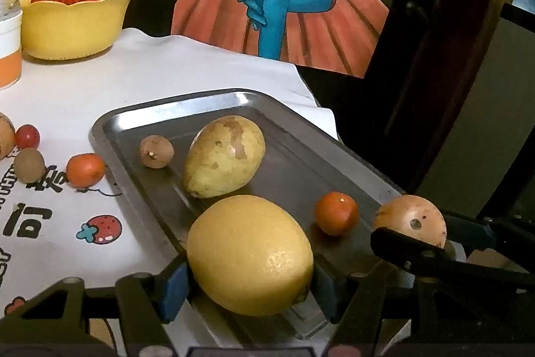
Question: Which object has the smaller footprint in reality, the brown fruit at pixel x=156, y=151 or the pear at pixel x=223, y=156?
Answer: brown fruit

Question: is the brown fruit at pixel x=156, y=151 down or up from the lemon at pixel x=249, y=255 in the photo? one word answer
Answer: up

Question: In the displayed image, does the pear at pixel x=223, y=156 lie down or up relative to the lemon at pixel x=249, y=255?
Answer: up

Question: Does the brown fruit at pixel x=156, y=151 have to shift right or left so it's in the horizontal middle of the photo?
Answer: right

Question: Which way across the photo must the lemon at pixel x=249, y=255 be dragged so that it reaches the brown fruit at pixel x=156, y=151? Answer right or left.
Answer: left

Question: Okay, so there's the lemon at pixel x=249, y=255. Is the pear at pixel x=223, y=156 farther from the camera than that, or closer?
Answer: farther

